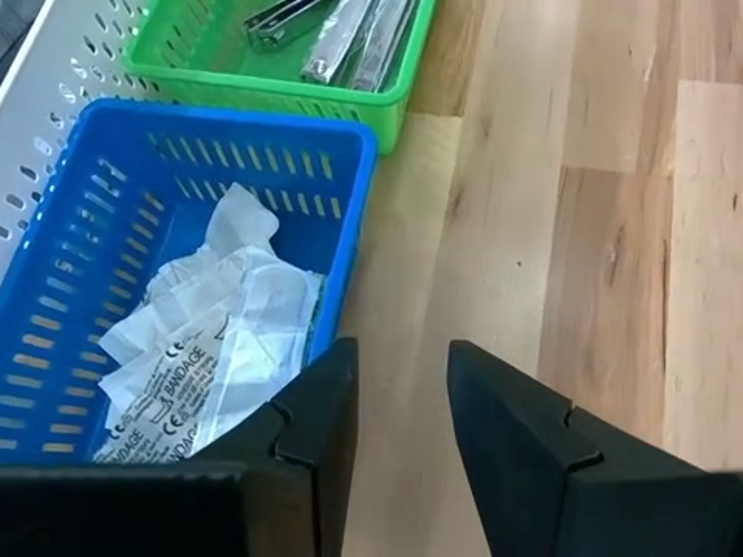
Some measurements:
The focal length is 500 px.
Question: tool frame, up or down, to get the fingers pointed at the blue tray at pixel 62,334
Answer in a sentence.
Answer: In gripper coordinates, the vertical direction toward the blue tray at pixel 62,334 is down.

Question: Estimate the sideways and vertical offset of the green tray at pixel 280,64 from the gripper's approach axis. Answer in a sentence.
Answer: The gripper should go 2.0 inches to the left and 2.9 inches up.

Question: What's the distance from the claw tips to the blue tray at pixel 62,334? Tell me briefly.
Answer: Looks like 5.5 inches.

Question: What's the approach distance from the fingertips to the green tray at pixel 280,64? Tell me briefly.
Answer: 6.8 inches from the fingertips.

